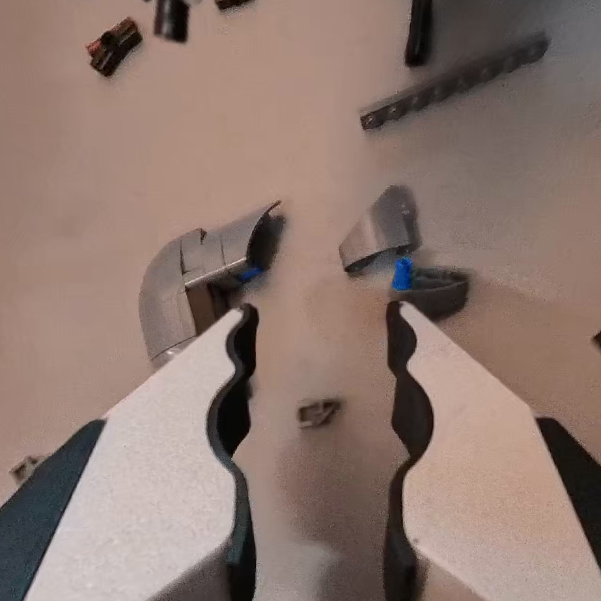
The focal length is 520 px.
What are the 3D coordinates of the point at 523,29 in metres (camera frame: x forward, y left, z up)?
(0.192, -0.078, 0.091)

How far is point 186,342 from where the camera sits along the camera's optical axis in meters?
0.179

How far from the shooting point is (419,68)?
19.9 centimetres

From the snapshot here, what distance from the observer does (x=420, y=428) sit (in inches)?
3.70

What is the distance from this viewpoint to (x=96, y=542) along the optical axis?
0.068 meters

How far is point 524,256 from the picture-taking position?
16.9cm

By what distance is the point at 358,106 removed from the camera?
202 millimetres

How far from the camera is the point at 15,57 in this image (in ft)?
0.844

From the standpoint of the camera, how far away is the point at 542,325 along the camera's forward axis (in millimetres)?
161

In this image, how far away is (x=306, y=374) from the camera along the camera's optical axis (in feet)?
0.585
